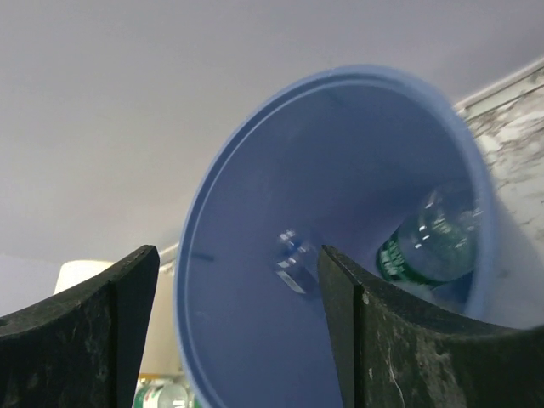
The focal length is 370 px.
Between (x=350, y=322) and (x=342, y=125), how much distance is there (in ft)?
0.714

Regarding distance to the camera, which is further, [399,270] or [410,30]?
[410,30]

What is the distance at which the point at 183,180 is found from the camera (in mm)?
620

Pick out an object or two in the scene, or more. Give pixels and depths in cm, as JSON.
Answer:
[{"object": "bottle", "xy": [433, 242], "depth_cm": 28.7}]

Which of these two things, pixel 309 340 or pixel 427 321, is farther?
pixel 309 340

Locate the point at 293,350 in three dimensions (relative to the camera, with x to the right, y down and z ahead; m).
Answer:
(0.019, 0.134, 0.338)

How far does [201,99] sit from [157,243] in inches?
19.52

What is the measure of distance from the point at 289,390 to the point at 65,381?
257 millimetres

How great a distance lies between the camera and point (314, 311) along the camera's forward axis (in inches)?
15.51

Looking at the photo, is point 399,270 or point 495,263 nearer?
point 495,263

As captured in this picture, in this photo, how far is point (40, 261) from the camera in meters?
0.930

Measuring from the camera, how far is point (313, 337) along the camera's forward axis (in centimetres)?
37.0

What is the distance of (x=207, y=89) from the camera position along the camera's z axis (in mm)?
441

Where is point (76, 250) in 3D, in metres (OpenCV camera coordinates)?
(-0.480, 0.113, 0.873)

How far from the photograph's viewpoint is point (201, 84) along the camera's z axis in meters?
0.433

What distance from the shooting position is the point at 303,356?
0.340 m

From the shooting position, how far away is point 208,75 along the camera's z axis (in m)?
0.421

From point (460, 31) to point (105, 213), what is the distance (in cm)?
64.7
